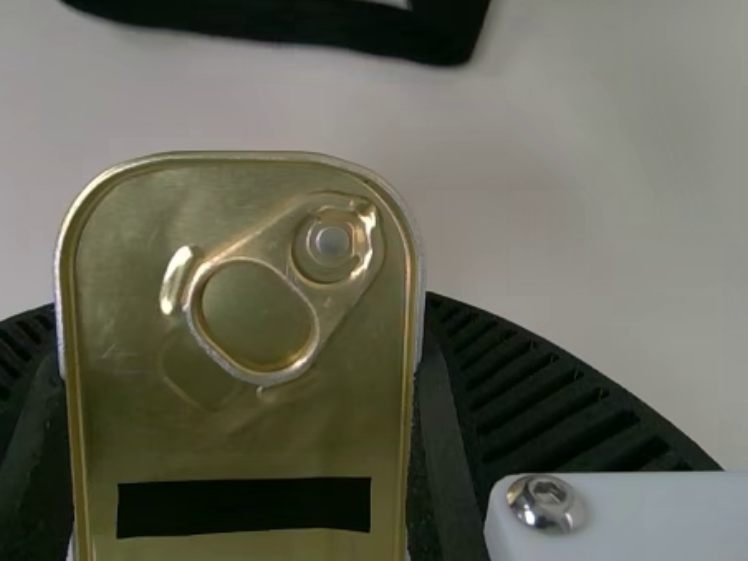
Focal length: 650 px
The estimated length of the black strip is 38 millimeters.
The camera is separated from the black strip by 99 millimeters.
